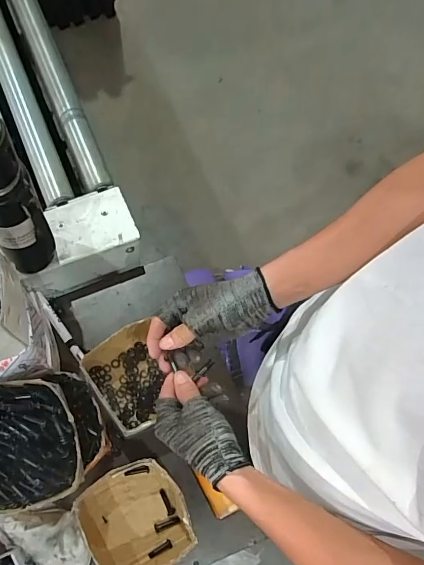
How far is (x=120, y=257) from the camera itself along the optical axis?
68.0 cm

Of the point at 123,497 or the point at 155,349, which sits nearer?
the point at 155,349

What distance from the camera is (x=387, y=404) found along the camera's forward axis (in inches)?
12.91

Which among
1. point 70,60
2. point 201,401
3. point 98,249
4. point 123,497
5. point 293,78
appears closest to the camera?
point 201,401

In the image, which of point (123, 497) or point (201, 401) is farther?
point (123, 497)

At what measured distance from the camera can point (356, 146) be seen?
1900mm

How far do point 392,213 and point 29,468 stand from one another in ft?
1.46

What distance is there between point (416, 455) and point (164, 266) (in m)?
0.49

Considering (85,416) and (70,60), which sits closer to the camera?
(85,416)

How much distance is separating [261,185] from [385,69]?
0.73 metres

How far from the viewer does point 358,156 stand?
1.85 m

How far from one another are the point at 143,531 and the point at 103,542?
2.43 inches

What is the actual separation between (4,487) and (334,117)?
6.231 ft

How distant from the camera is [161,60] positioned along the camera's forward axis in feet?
5.76

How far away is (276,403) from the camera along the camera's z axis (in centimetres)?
46.5

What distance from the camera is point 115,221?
667 millimetres

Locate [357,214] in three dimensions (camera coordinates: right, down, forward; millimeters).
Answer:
(126, -51, 441)

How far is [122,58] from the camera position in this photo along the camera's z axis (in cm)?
186.5

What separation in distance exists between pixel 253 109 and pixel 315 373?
1605mm

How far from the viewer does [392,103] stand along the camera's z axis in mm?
2057

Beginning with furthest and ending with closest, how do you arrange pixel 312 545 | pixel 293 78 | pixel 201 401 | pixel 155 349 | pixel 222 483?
pixel 293 78 > pixel 155 349 > pixel 201 401 > pixel 222 483 > pixel 312 545

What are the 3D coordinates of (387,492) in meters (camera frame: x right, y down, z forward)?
(0.131, 0.167, 0.314)

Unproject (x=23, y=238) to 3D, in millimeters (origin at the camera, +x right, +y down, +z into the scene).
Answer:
(-253, -52, 520)
